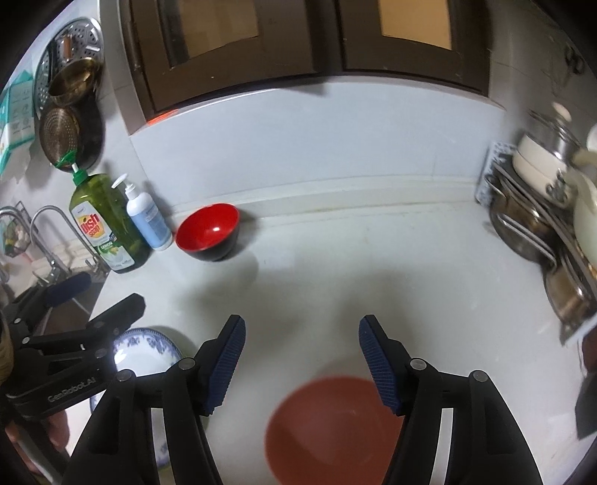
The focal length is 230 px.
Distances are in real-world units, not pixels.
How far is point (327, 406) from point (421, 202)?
41.5 cm

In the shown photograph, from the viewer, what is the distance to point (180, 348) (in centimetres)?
27.6

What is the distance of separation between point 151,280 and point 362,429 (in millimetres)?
419

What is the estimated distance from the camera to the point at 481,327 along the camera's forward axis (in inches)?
9.43

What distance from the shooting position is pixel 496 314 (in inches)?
9.64

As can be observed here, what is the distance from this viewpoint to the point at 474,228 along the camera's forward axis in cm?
36.4

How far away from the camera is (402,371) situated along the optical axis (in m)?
0.07

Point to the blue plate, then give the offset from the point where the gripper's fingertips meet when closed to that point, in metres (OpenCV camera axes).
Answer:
[146,354], offset (-0.229, 0.107, 0.128)

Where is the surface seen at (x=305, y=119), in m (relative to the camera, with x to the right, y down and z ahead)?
(0.005, -0.218, 0.319)

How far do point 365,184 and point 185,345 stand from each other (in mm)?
407

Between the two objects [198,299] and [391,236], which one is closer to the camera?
[198,299]

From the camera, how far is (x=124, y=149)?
30.8 centimetres

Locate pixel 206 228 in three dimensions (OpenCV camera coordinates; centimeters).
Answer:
(-17.6, -5.1, 39.7)

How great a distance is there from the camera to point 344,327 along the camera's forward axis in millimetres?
279

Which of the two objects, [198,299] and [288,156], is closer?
[198,299]

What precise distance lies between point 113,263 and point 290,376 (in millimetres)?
417

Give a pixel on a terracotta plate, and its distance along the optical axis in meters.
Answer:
(332, 425), 0.185 meters

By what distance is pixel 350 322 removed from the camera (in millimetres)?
282

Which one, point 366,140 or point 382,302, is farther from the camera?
point 366,140
